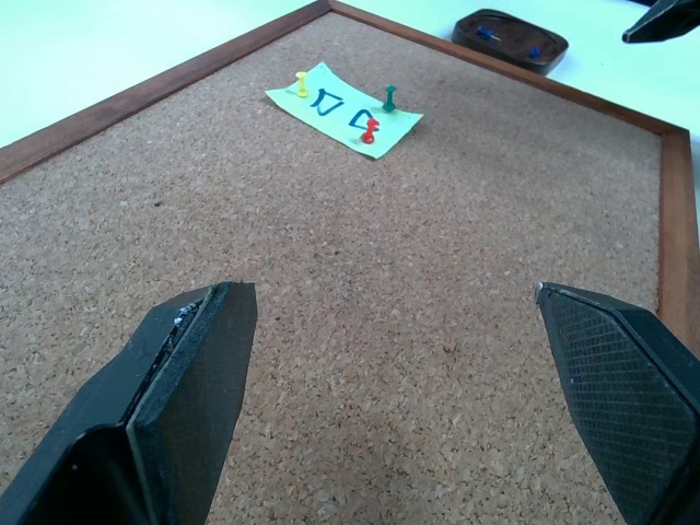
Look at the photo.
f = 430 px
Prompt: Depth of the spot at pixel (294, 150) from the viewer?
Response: The camera is 8.8in from the spot at pixel (294, 150).

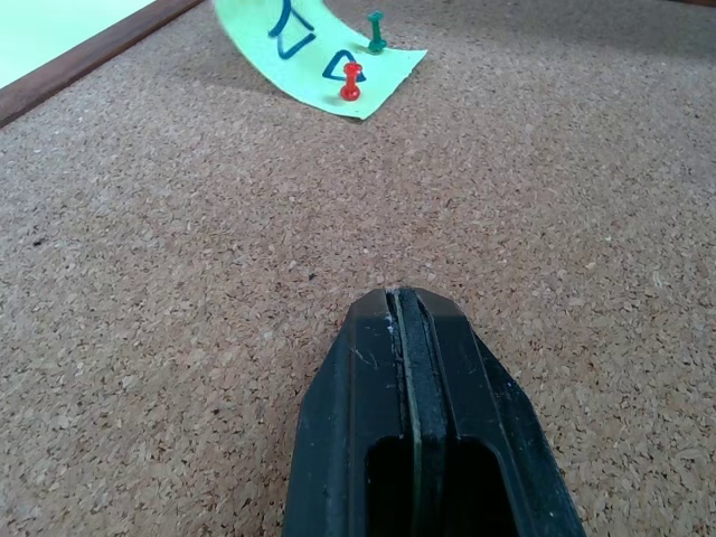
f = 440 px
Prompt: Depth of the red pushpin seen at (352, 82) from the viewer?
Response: The camera is 6.6in from the red pushpin seen at (352, 82).

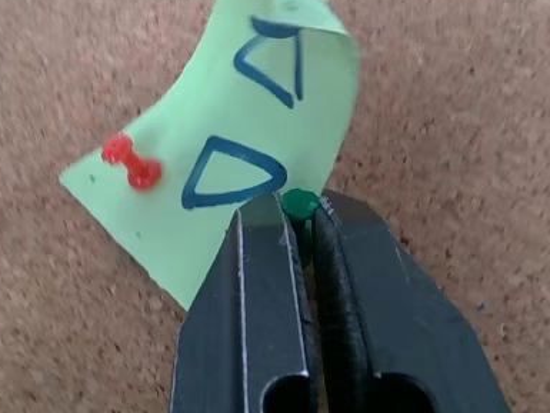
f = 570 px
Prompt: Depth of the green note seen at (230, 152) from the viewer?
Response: The camera is 4.6in from the green note seen at (230, 152).

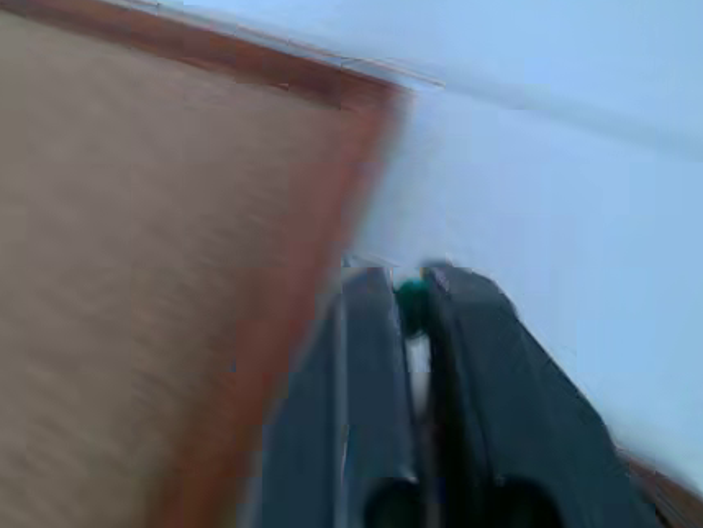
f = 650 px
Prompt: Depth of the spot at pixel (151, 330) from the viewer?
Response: The camera is 7.4in from the spot at pixel (151, 330).

